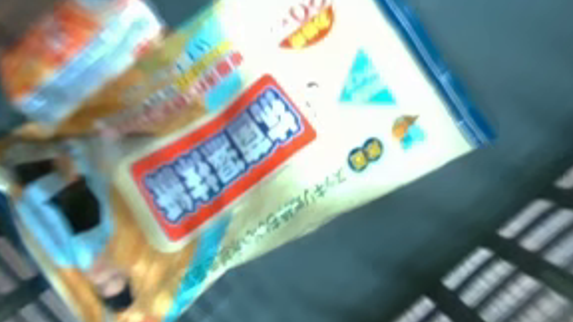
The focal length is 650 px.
The depth of pixel <488, 251> is 0.31 m.
Measured in 3D, the distance from pixel <267, 62> to pixel <488, 251> is 0.14 m.
In this image, the depth of pixel <271, 319> is roughly 0.33 m.
Between pixel <16, 187> and pixel <486, 86>, the one more in the foreground is pixel <16, 187>.
The distance of pixel <271, 319> from pixel <16, 187> is about 0.14 m.
The z-distance from the camera to pixel <267, 62> is 0.32 m.
The distance from the camera to pixel <50, 128> is 0.29 m.
